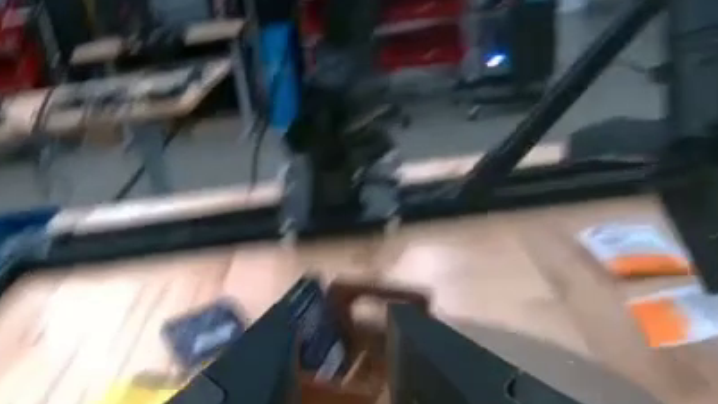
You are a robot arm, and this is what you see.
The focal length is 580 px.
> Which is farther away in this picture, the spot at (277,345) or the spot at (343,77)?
spot at (343,77)
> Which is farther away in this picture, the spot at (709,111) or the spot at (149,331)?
spot at (149,331)
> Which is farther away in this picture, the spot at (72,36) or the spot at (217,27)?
spot at (72,36)
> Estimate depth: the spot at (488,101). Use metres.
4.076
